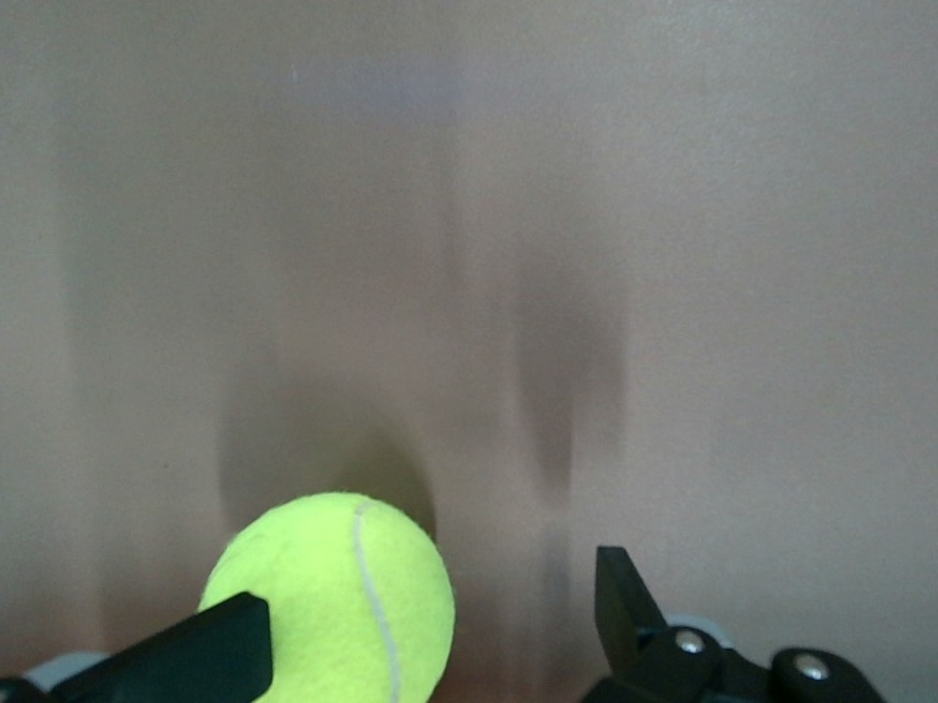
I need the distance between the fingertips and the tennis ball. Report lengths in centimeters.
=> 3.9 centimeters
